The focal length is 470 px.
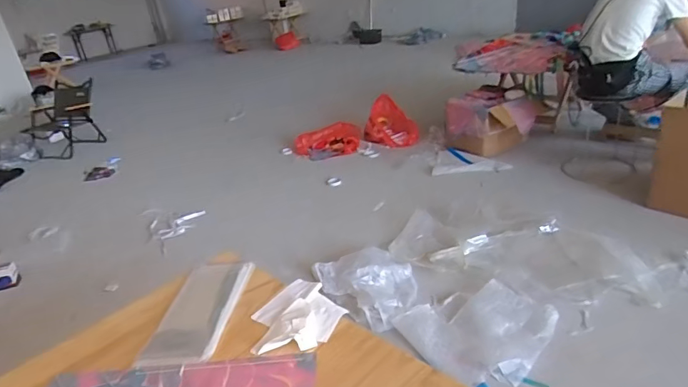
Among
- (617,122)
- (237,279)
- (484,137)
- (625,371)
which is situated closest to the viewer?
(237,279)

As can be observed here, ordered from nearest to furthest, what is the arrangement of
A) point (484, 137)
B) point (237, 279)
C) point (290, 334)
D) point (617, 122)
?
point (290, 334) → point (237, 279) → point (617, 122) → point (484, 137)

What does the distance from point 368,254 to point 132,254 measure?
3.855ft

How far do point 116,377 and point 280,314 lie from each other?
335 mm

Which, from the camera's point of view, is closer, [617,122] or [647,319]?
[647,319]

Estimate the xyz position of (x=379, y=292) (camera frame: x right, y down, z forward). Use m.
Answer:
(0.126, 0.349, 1.643)

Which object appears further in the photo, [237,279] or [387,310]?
[387,310]

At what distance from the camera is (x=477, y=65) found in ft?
8.23

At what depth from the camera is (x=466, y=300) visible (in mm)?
1650

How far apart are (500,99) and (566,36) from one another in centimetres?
41.6

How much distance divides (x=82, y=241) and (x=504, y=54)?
2.37m

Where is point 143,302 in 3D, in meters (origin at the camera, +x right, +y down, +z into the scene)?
(-0.457, 0.248, 1.041)

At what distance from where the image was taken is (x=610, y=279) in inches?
62.04

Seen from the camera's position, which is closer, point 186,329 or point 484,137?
point 186,329

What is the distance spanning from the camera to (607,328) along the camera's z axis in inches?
56.79

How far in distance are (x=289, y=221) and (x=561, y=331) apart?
1350 mm

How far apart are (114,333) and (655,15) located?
6.558 ft

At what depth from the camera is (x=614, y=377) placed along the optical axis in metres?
1.36

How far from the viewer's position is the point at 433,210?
210.5 cm

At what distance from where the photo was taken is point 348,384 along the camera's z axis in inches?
31.04

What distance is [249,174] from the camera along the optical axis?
2855 mm

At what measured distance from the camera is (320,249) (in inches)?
81.76

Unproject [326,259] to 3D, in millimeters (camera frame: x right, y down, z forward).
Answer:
(-77, 290, 2045)
